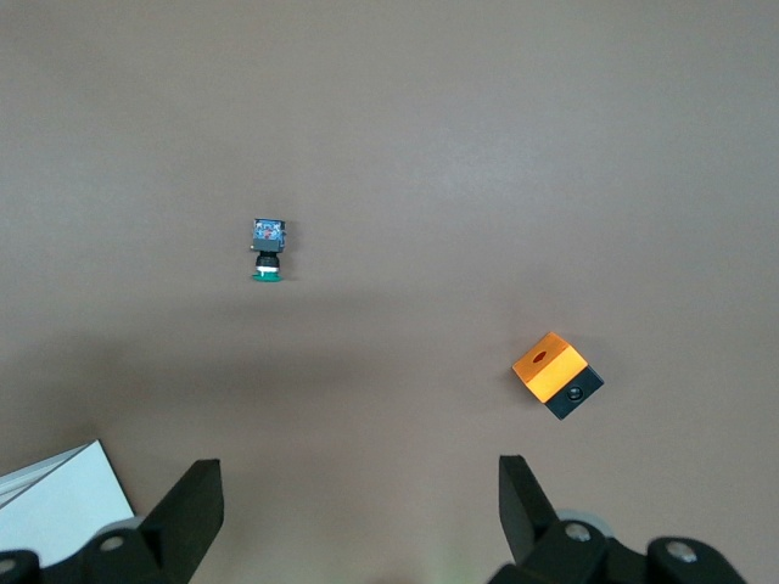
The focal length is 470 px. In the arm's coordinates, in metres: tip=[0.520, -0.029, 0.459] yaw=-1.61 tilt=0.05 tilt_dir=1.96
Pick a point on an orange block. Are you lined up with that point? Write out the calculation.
Orange block: at (558, 372)
Where the gripper would land: (396, 291)
Offset right in the image ≈ 0.194 m
Offset up in the image ≈ -0.090 m
Image right, in the arm's axes = (cos(yaw), sin(yaw)) = (cos(-1.61), sin(-1.61)) = (-0.039, -0.999)
Image up, in the arm's axes = (-sin(yaw), cos(yaw)) = (0.999, -0.039)
Move = offset right × image right + offset up × image up = 0.194 × (-0.039, -0.999) + (-0.090) × (0.999, -0.039) = (-0.097, -0.190) m
Target = tip + move = (0.520, -0.029) + (-0.097, -0.190) = (0.423, -0.219) m
Distance to move = √((-0.097)² + (-0.190)²) = 0.213 m
Lined up (within 0.02 m)? 0.213 ≥ 0.02, so no
